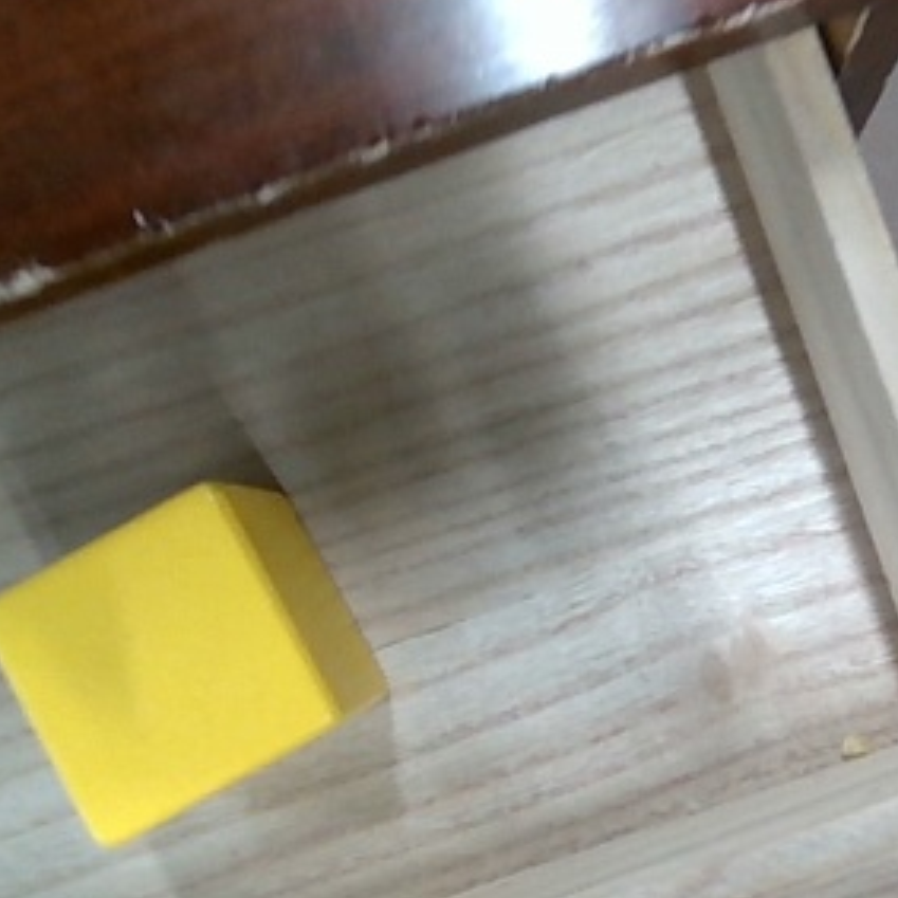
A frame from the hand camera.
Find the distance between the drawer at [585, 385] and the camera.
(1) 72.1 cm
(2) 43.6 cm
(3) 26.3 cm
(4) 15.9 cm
(3) 26.3 cm
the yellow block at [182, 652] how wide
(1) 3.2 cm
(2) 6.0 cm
(2) 6.0 cm
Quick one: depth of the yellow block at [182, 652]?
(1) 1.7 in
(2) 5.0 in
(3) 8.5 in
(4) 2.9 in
(3) 8.5 in
